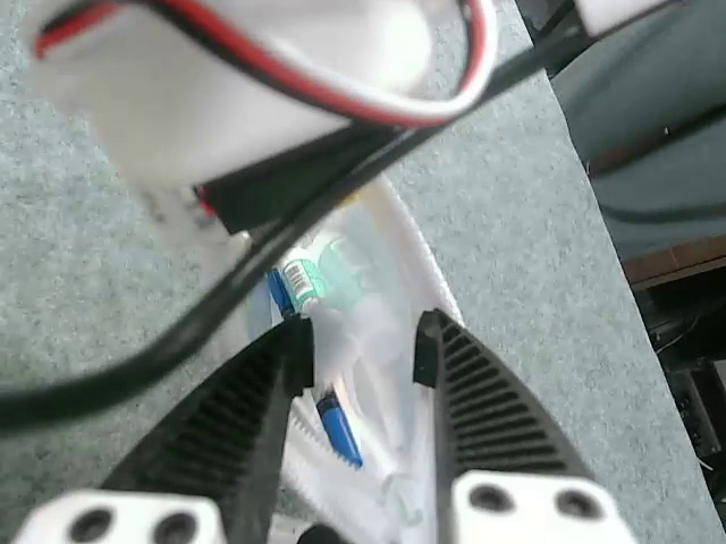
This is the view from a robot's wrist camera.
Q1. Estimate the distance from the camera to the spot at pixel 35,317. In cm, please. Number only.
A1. 24.8

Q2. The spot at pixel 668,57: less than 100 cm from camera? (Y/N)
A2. Y

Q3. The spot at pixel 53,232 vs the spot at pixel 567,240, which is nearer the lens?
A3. spot at pixel 53,232

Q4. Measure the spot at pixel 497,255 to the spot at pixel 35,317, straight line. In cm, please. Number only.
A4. 30.7

